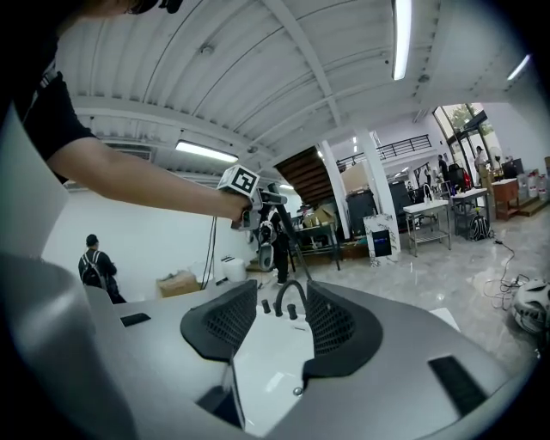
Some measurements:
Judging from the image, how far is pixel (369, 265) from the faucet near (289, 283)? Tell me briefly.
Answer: Roughly 2.09 meters in a straight line.
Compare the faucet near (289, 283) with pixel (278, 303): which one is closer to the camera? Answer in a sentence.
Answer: Pixel (278, 303) sits closer.
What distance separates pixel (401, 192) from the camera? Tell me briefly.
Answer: Estimated at 2.01 meters.
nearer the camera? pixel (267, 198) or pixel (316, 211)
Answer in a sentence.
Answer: Pixel (267, 198) is nearer the lens.
